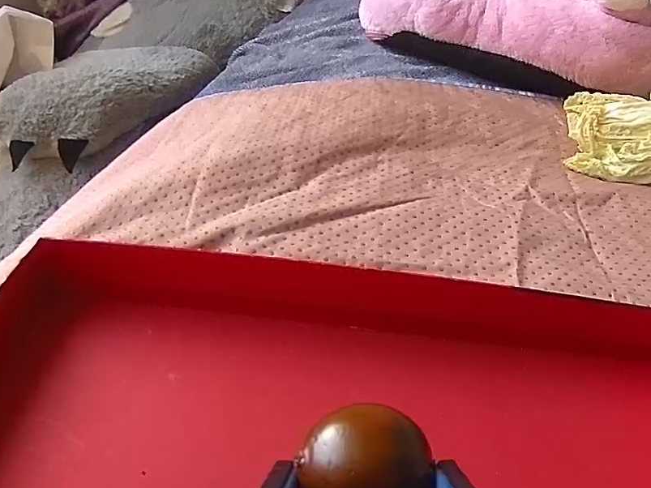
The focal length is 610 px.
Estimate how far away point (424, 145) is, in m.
0.442
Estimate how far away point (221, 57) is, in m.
1.034
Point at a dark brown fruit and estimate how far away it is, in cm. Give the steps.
Location: (366, 476)
Edges: (297, 475), (433, 475)
Size in pixels = 433 - 297 = 136 px
Real size ≈ 3.2 cm
Distance from the camera = focal length × real size / size in pixels = 610 × 3.2 / 136 = 14.4 cm
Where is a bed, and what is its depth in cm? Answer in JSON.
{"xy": [434, 186], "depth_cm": 40.1}
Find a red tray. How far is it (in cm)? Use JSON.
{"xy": [159, 397], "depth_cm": 24.8}
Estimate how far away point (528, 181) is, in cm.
41.2
